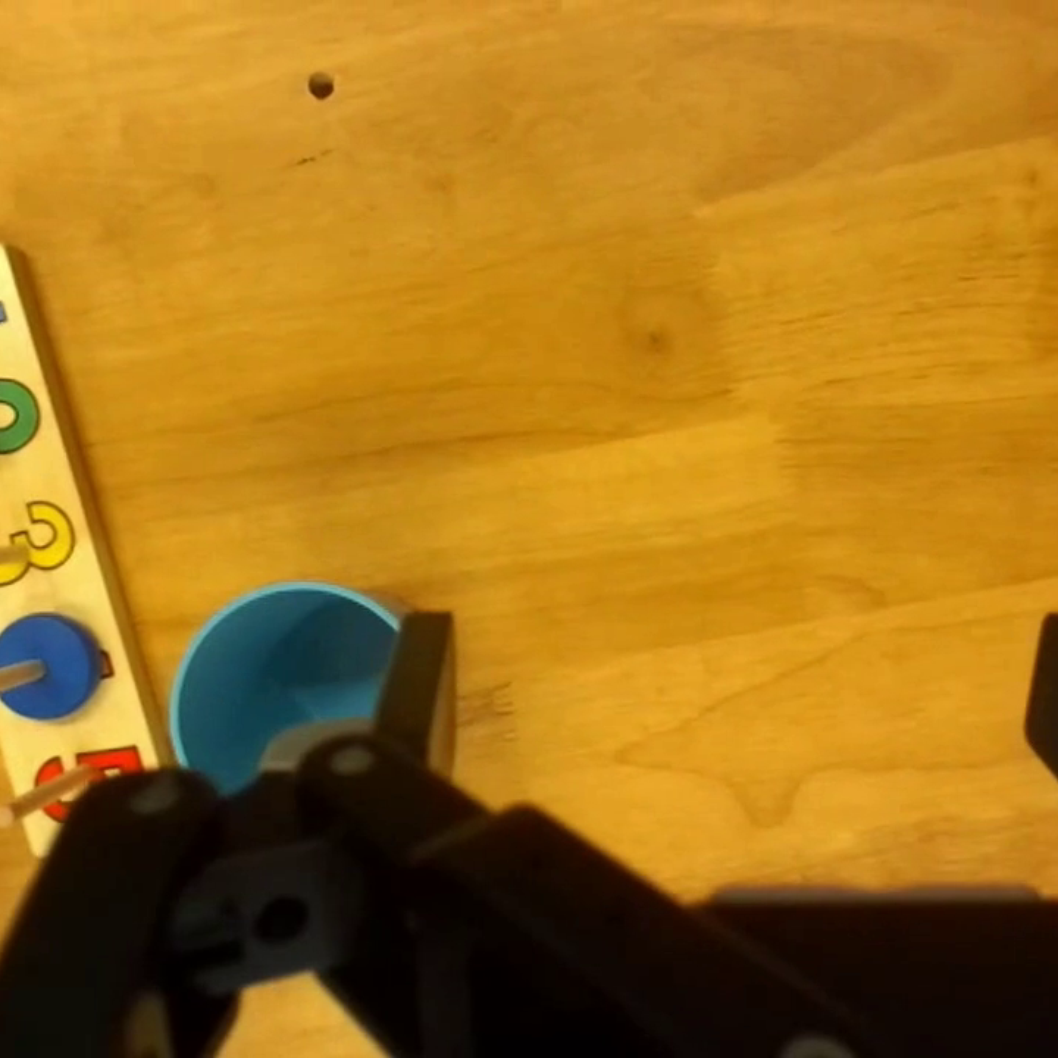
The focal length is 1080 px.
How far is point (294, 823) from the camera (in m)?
0.11
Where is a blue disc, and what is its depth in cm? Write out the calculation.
Location: (49, 641)
Opposite edges: (45, 613), (45, 719)
Size in pixels = 719 − 613 = 106 px
True size ≈ 3.8 cm
Distance = focal length × true size ÷ size in pixels = 1080 × 3.8 ÷ 106 = 38.7 cm
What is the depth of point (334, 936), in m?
0.11
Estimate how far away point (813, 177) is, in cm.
37.8
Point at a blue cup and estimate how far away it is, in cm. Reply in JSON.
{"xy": [284, 663], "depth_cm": 38.3}
